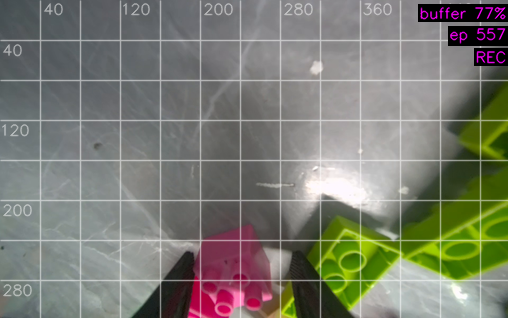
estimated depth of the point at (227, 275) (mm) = 83
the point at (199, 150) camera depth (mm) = 86
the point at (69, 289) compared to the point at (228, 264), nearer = point at (228, 264)
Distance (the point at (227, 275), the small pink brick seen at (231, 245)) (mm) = 12
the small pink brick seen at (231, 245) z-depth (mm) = 89
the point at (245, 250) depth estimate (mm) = 82
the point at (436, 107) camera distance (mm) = 72
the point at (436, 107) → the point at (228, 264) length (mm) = 108
